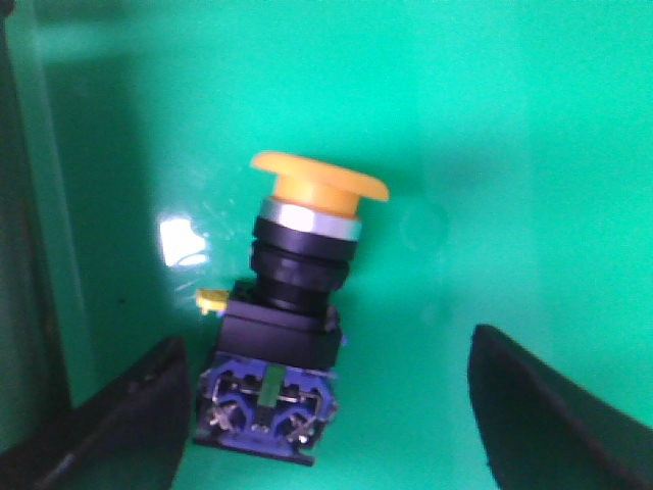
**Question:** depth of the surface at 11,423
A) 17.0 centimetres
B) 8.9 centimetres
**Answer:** B

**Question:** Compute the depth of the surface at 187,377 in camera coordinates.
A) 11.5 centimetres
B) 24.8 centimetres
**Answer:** A

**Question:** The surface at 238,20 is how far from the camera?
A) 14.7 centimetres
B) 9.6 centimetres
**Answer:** A

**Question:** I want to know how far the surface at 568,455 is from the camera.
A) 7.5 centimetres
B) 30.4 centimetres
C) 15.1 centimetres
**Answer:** A

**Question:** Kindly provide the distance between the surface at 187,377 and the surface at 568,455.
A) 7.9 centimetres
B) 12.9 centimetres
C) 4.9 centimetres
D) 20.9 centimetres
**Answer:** A

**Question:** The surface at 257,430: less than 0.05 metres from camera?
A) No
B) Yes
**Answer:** A

